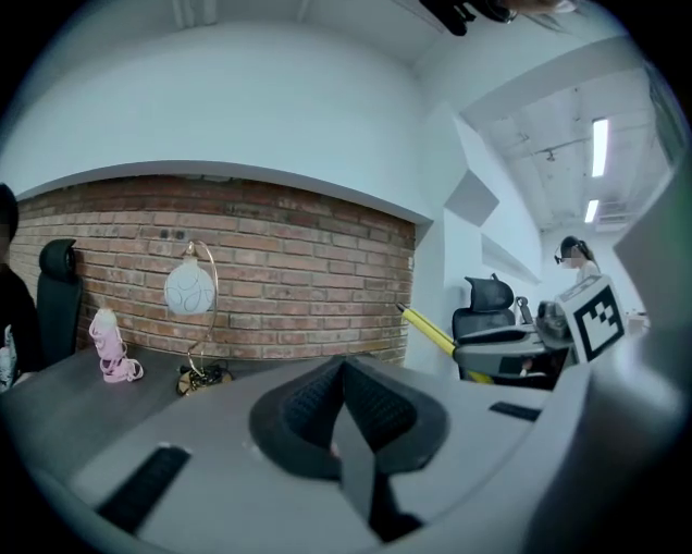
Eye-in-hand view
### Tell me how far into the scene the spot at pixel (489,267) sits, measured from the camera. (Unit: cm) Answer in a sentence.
Along the camera's viewing axis, the spot at pixel (489,267) is 128.7 cm out.

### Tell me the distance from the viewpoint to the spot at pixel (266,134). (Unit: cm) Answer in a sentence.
Measured from the camera, the spot at pixel (266,134) is 42.1 cm away.

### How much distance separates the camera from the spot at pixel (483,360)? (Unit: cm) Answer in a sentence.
From where the picture was taken, the spot at pixel (483,360) is about 12.9 cm away.

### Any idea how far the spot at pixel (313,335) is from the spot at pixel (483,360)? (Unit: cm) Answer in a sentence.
The Euclidean distance from the spot at pixel (313,335) to the spot at pixel (483,360) measures 59.2 cm.

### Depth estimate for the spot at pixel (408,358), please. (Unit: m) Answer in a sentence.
The spot at pixel (408,358) appears at a camera distance of 0.811 m.

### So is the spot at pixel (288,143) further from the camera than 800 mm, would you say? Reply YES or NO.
NO

